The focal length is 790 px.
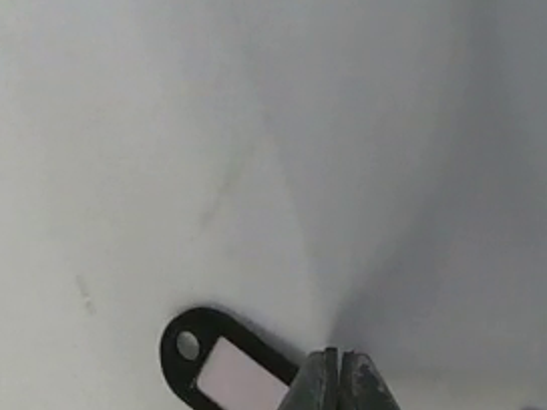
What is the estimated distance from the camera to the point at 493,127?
0.132 meters

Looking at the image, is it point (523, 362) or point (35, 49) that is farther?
point (35, 49)

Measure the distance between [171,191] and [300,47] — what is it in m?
0.042

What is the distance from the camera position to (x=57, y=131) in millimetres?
172

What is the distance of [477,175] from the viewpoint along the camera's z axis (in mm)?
136

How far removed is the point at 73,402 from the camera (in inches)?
7.78

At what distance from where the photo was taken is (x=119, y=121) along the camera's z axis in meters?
0.165

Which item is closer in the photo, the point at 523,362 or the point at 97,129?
the point at 523,362

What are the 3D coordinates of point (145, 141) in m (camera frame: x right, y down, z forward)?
(-0.025, -0.012, 0.163)

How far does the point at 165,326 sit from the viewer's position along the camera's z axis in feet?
0.574

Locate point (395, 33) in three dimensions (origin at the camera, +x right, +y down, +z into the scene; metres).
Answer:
(0.021, -0.029, 0.135)

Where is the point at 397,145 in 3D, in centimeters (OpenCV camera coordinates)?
(2.2, -1.0, 14.1)

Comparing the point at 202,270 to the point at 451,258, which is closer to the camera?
the point at 451,258

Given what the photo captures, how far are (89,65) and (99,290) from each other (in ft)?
0.166

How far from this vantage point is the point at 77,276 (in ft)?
0.601

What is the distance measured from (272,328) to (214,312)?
1.3cm

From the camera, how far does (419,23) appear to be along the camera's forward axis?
5.22 inches

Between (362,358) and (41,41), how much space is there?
0.091 m

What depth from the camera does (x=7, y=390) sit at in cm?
20.7

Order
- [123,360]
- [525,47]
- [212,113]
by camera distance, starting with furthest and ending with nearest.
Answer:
[123,360], [212,113], [525,47]

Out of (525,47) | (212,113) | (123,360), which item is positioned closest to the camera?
(525,47)
